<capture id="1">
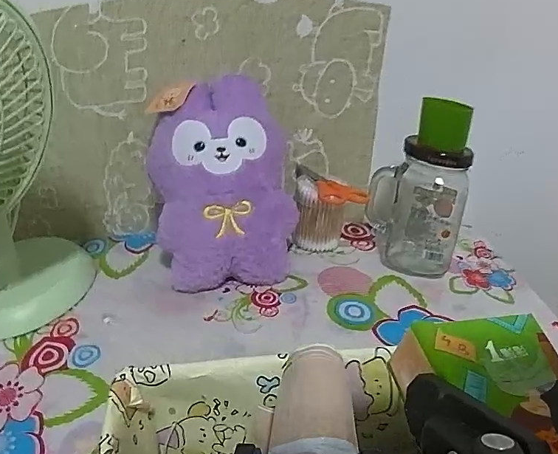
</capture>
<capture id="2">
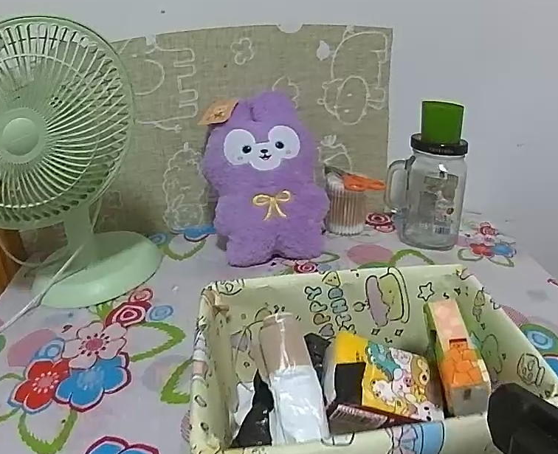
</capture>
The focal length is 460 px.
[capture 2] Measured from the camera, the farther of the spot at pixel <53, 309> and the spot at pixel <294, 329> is the spot at pixel <53, 309>.
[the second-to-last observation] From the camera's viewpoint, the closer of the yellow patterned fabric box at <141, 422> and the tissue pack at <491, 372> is the tissue pack.
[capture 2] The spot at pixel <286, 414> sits 22.0 cm from the camera.
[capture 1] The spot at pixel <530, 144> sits 57.4 cm from the camera.
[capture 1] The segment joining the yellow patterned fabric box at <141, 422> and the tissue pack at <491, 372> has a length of 16.3 cm.
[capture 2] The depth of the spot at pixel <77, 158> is 39.3 cm.
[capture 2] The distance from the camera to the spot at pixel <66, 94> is 36.9 cm.
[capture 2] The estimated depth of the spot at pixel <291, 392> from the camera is 22.8 cm.
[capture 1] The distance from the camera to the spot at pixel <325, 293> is 43.4 cm.
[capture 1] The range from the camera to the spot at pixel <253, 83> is 47.9 cm.
